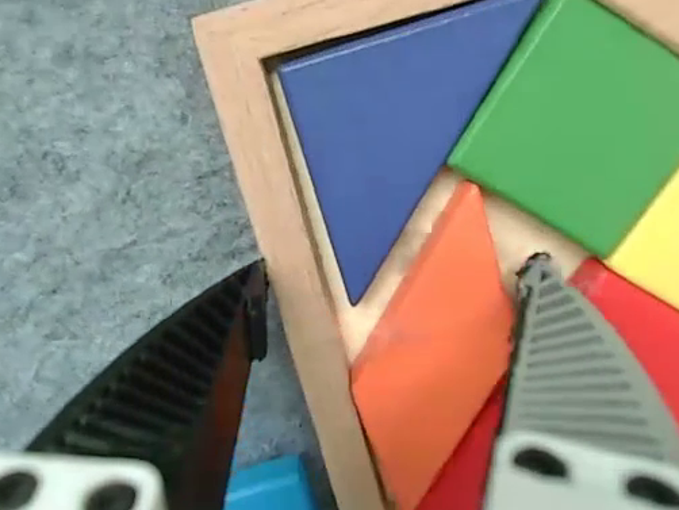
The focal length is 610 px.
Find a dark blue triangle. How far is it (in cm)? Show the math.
Location: (390, 135)
Edges: (304, 56), (451, 146)
Size in the image = √((451 - 304)² + (146 - 56)²) = 172 px
True size ≈ 3.1 cm
Distance from the camera = focal length · true size / size in the image = 610 · 3.1 / 172 = 11.0 cm
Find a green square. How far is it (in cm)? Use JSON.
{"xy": [586, 129], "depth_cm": 10.6}
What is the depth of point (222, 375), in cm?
10.0
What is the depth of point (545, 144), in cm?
10.7
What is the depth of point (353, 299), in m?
0.119
